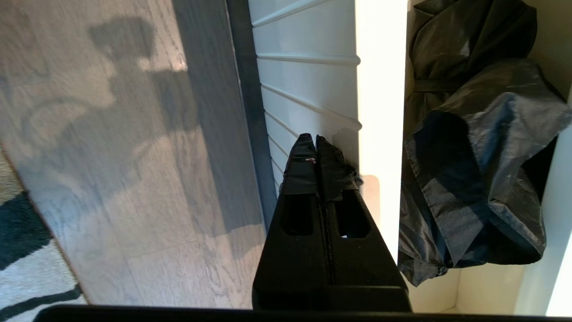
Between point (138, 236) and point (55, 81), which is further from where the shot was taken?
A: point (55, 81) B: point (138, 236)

B

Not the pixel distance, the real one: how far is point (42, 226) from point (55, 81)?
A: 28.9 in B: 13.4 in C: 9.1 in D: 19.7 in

C

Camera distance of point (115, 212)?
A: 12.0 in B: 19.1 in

B

